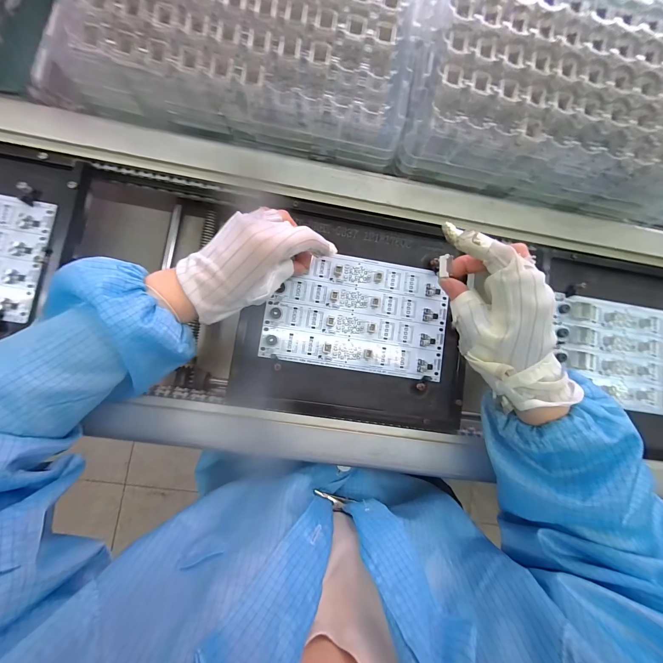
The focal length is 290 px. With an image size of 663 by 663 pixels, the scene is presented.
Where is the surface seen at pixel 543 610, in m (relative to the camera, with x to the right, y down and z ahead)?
(0.146, 0.192, 0.202)

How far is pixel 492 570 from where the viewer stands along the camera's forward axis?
0.246m

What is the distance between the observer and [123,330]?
20.9 centimetres

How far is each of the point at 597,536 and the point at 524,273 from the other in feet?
0.782

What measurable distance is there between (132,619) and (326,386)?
22.2cm

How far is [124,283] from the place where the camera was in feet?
0.728

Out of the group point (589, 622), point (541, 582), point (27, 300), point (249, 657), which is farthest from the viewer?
point (27, 300)

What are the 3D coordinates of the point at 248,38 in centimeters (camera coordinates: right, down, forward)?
(-8.0, -28.3, 28.4)

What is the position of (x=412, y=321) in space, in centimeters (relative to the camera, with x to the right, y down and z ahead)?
(9.5, -1.2, 34.6)

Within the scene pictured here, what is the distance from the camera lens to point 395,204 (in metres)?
0.345

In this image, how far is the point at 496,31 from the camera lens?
302 millimetres

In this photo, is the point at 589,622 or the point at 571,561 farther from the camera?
the point at 571,561

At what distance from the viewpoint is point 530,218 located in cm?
36.6

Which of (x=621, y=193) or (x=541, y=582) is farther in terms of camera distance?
(x=621, y=193)

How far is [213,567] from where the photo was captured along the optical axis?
8.16 inches

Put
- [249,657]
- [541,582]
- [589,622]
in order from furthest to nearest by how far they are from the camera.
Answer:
[541,582] → [589,622] → [249,657]

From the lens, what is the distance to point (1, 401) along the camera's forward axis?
0.654 ft

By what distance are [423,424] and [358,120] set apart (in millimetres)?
331

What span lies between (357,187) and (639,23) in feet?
1.131

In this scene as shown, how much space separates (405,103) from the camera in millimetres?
297

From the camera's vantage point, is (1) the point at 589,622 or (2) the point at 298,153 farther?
(2) the point at 298,153

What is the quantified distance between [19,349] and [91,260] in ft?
0.259

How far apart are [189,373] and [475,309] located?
34.0cm
